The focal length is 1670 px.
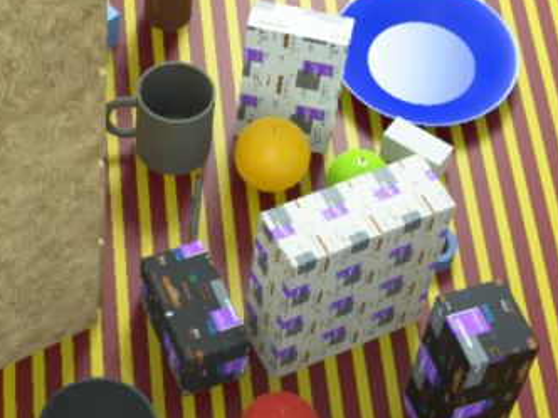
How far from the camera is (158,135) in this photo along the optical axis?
1.694 metres

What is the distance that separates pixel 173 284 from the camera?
1.584 meters

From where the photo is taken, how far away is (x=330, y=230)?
1479 millimetres

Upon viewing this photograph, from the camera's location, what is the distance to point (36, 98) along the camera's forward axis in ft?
4.266

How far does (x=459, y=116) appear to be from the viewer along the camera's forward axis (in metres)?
1.799

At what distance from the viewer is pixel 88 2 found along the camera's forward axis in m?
1.248

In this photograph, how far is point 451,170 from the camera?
1781mm

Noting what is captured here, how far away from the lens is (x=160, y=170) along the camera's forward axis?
1.740 metres
